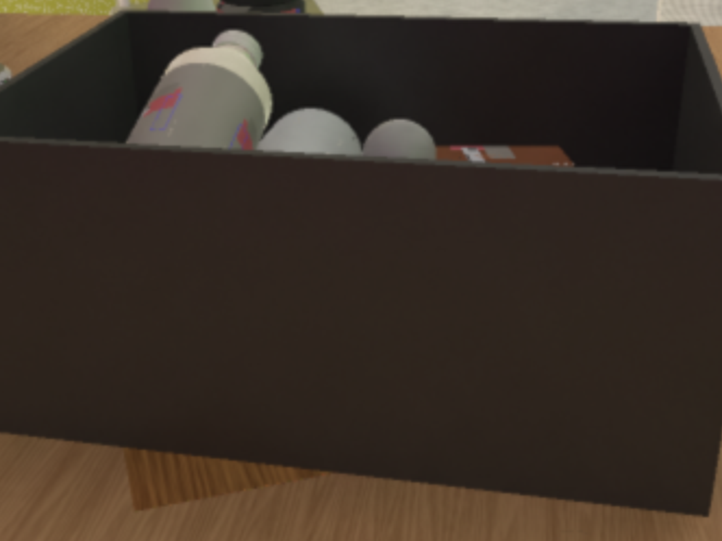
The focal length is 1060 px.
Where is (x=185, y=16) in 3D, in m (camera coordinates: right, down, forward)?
(-0.119, -0.173, 0.713)

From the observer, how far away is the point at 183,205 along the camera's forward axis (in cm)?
48.8

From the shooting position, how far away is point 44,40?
1.31 meters

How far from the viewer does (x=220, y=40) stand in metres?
0.62

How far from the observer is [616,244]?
458 millimetres

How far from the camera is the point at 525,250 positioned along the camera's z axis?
0.47 metres

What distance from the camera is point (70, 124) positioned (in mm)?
647

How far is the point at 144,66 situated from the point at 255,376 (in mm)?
304

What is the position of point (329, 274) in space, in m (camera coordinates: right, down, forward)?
(-0.015, 0.002, 0.491)

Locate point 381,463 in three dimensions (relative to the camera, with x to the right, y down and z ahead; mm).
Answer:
(10, 96, 534)

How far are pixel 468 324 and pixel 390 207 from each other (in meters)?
0.07

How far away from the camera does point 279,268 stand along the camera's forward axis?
49.4 cm

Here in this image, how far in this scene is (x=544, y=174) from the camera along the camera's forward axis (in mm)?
450

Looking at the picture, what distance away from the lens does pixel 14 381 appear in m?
0.56

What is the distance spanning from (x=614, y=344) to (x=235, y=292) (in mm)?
175
